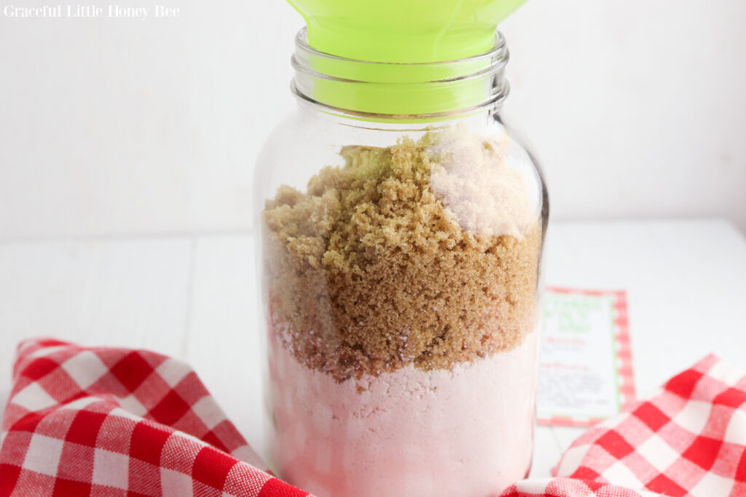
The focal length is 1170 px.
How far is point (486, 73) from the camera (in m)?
0.384
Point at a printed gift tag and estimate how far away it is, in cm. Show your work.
Position in the image: (584, 358)
Endpoints: (578, 425), (589, 290)
Span in the image = sqrt((589 - 578)^2 + (425 - 290)^2) = 135 px
Actual span ≈ 6.1 cm
Distance from the camera = focal length * actual span / span in the image = 1170 * 6.1 / 135 = 52.9 cm
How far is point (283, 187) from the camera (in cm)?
40.7
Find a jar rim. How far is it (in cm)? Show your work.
Position in the image: (400, 84)
Endpoints: (292, 81), (508, 86)
Span in the image = sqrt((508 - 292)^2 + (86 - 81)^2) = 216 px
Actual span ≈ 7.0 cm
Distance from the camera = focal length * actual span / span in the image = 1170 * 7.0 / 216 = 37.9 cm
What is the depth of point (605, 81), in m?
0.628
